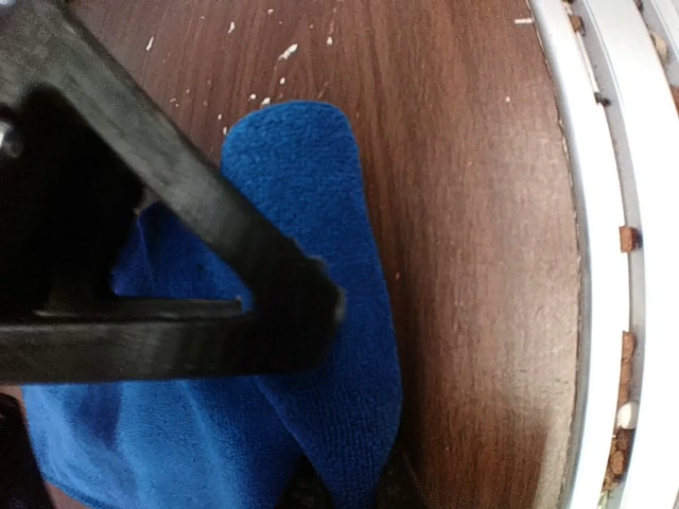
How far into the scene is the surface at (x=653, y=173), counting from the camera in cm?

7.5

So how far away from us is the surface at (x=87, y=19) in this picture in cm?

19.6

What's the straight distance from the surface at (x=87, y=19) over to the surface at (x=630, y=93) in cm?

36.5

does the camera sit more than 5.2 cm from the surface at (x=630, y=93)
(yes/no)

Yes

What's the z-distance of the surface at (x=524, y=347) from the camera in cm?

8.7

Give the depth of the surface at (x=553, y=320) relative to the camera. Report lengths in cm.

8.5

